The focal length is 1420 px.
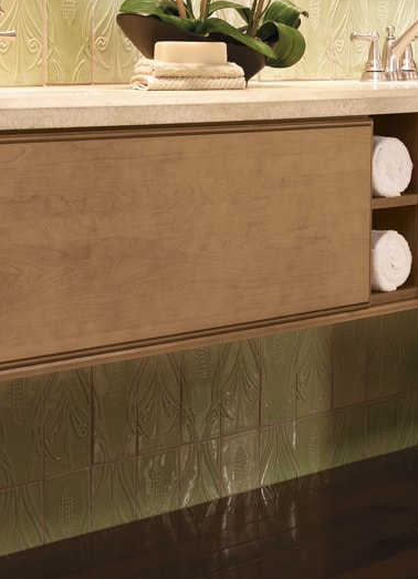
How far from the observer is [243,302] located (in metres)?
2.21

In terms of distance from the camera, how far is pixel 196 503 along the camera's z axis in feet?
10.1

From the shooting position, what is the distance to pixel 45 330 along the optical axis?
1.95m

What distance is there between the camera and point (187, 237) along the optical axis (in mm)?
2106

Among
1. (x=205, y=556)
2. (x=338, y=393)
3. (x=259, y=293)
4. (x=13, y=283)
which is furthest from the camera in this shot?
(x=338, y=393)

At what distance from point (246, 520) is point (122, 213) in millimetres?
1145

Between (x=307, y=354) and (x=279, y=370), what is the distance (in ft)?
0.33

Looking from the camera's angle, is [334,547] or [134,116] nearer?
[134,116]

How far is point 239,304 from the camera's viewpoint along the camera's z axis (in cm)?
221

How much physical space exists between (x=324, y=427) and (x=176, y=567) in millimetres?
759

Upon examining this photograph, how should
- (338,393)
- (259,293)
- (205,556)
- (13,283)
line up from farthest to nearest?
(338,393) → (205,556) → (259,293) → (13,283)

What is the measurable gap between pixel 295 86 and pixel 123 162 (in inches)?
35.3

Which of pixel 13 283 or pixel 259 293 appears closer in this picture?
pixel 13 283

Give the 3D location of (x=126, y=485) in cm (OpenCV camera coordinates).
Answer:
(-17, 40, 294)

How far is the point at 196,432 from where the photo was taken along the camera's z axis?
3063 mm

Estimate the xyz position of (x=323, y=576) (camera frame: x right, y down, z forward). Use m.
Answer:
(0.21, 0.53, 2.66)

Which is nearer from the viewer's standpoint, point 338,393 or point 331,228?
point 331,228

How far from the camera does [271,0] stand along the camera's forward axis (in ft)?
10.1

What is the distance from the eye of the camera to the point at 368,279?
2438 millimetres

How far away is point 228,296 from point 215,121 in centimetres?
27

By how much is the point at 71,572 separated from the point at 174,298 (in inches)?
31.0

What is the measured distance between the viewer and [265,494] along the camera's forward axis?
10.4ft

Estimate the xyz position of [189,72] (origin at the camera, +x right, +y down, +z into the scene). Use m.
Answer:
(-0.03, -0.37, 2.40)
